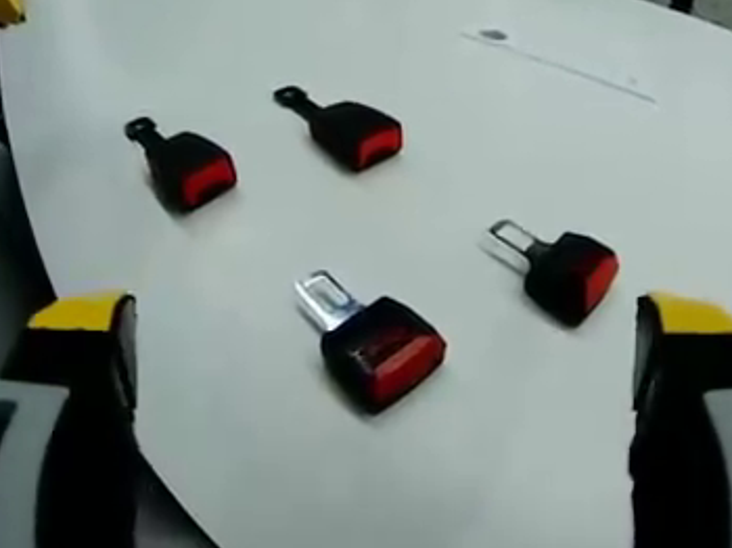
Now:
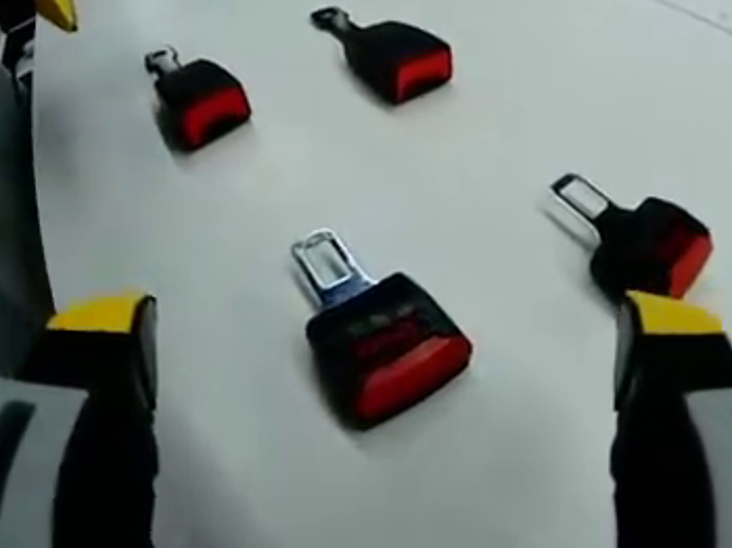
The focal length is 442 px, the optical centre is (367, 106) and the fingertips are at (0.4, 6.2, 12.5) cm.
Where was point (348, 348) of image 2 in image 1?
[359, 349]
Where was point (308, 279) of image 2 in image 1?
[311, 309]
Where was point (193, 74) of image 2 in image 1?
[181, 145]
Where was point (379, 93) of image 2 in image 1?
[342, 162]
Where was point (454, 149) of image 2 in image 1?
[409, 205]
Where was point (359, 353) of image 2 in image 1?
[368, 352]
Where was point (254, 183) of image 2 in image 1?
[247, 237]
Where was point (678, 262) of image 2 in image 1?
[591, 280]
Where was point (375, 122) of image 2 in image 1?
[340, 186]
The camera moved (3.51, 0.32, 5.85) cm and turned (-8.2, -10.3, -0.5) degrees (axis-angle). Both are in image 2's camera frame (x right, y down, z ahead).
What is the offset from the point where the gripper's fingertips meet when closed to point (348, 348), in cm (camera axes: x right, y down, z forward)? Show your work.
Match in image 1: (359, 349)
Lens distortion: large, but it has little effect on this depth
Corrected for the turn = (359, 349) rotated by (8.2, 10.3, 0.5) degrees = (435, 275)
Shift in x = 435 - 348 = 87 px
Pixels from centre = 435 - 367 = 68 px
Depth = (focal length · move right - pixels from centre · move ahead) / shift = (442 · 3.51 - 68 · 5.85) / 87 = (1551.42 - 397.8) / 87 = 1153.62 / 87 = 13.3 cm
Right of the camera ≈ -0.6 cm
Down from the camera ≈ 8.2 cm
Offset = (right, down, depth) - fingertips = (-0.6, 8.2, 13.3) - (0.4, 6.2, 12.5) = (-1.0, 2.0, 0.8) cm
Would closing now pinch that exact spot? no
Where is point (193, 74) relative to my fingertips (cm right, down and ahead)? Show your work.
Match in image 1: (181, 145)
Lens distortion: small
Corrected for the turn = (181, 145) rotated by (8.2, 10.3, 0.5) degrees = (269, 80)
Shift in x = 269 - 193 = 76 px
Pixels from centre = 269 - 367 = -98 px
Depth = (focal length · move right - pixels from centre · move ahead) / shift = (442 · 3.51 - (-98) · 5.85) / 76 = (1551.42 - (-573.3)) / 76 = 2124.72 / 76 = 28.0 cm
Right of the camera ≈ -11.7 cm
Down from the camera ≈ -2.2 cm
Offset = (right, down, depth) - fingertips = (-11.7, -2.2, 28.0) - (0.4, 6.2, 12.5) = (-12.1, -8.4, 15.5) cm
Would closing now pinch that exact spot? no
